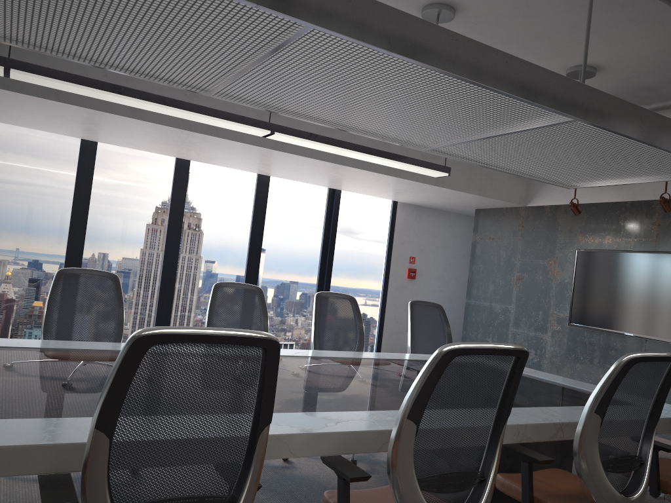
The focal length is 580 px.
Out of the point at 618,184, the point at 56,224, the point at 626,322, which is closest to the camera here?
the point at 618,184

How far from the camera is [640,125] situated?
336cm

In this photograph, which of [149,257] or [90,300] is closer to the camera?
[90,300]

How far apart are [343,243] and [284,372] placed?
5654 mm

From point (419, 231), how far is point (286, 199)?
237cm

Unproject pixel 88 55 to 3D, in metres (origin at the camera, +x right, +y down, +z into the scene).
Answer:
(-1.30, -1.03, 3.05)

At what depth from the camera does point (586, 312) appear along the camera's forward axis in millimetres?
6898

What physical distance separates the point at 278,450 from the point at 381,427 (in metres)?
0.45

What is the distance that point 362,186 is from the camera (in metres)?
7.96

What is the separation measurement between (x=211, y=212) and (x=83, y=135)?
1885 millimetres

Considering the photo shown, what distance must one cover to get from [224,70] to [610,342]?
5.63 m

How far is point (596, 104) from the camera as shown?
316 centimetres

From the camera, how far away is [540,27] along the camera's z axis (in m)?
4.39

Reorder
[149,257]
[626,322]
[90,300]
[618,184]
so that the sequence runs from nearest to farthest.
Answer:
[90,300], [618,184], [626,322], [149,257]

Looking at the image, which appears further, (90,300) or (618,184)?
(618,184)

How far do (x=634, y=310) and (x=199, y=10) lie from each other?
580cm

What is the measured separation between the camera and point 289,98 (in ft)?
11.2

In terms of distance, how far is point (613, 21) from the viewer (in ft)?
13.7

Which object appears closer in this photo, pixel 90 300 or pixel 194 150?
pixel 90 300

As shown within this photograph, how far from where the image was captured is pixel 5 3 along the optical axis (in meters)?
2.49

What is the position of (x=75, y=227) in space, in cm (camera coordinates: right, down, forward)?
(-313, -29, 700)

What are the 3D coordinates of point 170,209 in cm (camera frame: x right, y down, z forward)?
(-214, -55, 755)

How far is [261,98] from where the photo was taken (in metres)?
3.48
